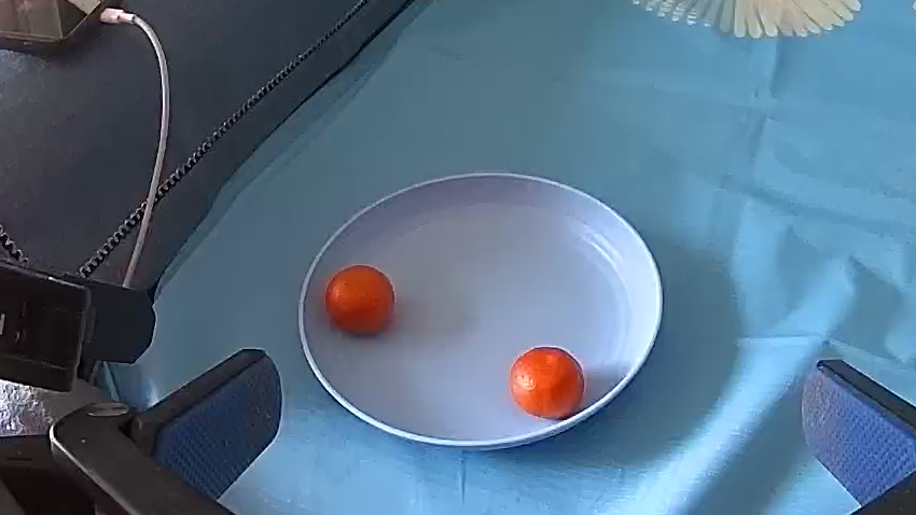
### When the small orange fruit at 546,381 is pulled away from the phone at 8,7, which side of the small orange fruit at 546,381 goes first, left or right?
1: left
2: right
2

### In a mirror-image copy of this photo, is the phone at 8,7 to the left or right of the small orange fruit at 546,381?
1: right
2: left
1

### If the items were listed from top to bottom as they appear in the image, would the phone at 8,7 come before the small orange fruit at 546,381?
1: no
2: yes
2

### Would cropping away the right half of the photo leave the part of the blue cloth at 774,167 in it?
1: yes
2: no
2

